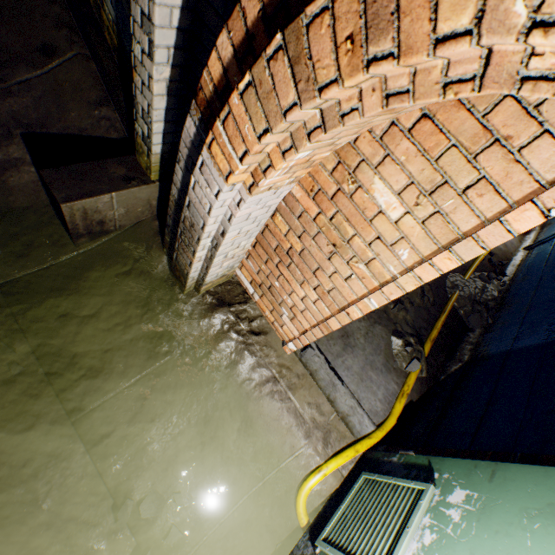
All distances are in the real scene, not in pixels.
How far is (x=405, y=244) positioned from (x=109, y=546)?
9.02ft

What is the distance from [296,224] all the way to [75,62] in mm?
2414

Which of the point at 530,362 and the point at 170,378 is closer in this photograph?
the point at 170,378

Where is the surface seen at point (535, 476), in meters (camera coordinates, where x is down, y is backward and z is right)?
(0.96, -1.34, 1.24)

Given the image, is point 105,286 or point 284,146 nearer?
point 284,146

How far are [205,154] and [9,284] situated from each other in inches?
83.9

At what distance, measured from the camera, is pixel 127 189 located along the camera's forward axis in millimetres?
2188

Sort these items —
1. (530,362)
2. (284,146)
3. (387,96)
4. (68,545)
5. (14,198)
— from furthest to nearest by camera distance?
(530,362) → (14,198) → (68,545) → (284,146) → (387,96)

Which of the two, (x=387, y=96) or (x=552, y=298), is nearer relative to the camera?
(x=387, y=96)

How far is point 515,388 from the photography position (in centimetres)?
242

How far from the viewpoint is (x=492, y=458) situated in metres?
1.61

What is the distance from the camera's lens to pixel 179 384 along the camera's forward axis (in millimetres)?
2346

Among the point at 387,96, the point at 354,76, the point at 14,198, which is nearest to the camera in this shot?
the point at 354,76

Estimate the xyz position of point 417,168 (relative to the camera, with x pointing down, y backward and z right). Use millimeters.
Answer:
(-458, -1168, 589)

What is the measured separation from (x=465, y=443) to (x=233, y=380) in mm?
1962

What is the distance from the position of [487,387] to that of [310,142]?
2.97m

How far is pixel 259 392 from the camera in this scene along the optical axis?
2361 mm

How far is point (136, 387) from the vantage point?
2.26 metres

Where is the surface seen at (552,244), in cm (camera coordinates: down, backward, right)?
(-59, -486, 483)

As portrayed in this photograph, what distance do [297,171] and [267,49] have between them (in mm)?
562

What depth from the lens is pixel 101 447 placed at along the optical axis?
203 cm

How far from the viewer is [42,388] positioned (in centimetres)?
214

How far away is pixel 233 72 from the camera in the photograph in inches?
42.4
